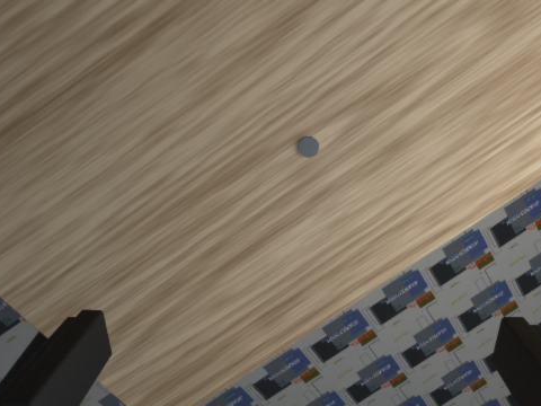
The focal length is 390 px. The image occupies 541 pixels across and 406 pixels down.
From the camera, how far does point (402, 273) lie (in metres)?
1.20

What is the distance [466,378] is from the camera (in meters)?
1.37

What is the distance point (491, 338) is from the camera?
4.338 feet

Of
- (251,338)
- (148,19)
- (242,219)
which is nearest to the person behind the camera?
(148,19)

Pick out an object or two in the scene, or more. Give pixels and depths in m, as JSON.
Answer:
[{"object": "coin", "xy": [308, 147], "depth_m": 0.327}]

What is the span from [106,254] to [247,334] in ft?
0.49

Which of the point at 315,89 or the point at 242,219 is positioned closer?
the point at 315,89

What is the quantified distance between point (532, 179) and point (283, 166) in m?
0.24

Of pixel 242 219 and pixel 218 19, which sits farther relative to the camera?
pixel 242 219

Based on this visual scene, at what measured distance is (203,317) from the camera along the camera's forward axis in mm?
369

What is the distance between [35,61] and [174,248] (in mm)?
174

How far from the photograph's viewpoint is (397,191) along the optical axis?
13.73 inches

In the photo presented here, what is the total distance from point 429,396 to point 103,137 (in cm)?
148.8

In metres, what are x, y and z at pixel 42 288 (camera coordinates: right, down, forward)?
(-0.195, 0.073, 0.345)

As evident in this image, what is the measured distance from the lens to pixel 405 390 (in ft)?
4.44

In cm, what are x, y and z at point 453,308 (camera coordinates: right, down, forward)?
(61.9, 35.6, 126.5)

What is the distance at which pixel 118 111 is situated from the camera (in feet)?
1.01

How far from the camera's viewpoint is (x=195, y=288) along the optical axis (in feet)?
1.18
